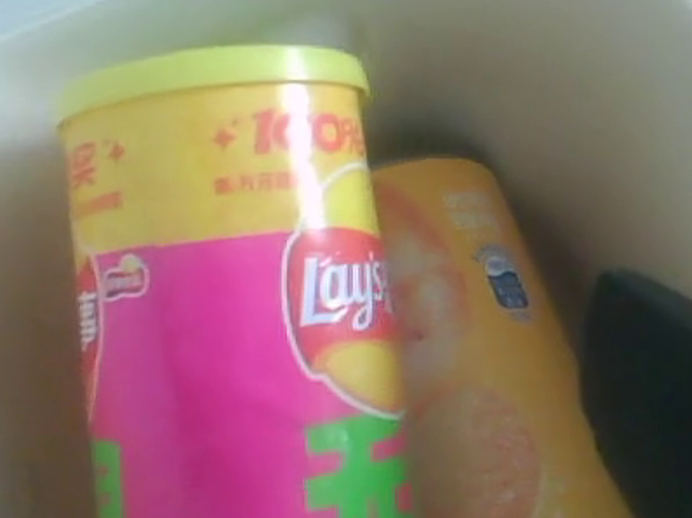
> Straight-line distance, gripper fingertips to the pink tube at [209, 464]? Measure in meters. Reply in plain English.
Distance from the claw tips to the pink tube at [209, 464] is estimated at 0.041 meters.
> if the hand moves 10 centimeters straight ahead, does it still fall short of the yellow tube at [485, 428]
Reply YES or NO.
NO
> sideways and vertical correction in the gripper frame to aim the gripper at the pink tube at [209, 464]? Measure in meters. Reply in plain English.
To line the gripper up with the pink tube at [209, 464] in its own frame, it should move 0.010 meters left and 0.034 meters down.
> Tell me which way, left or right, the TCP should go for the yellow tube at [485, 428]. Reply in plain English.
From the hand's current position, the yellow tube at [485, 428] is to the right.
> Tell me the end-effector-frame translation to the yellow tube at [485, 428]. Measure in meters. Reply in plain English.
In the end effector's own frame, reaching the yellow tube at [485, 428] takes a move of 0.051 meters right, 0.058 meters down and 0.062 meters forward.
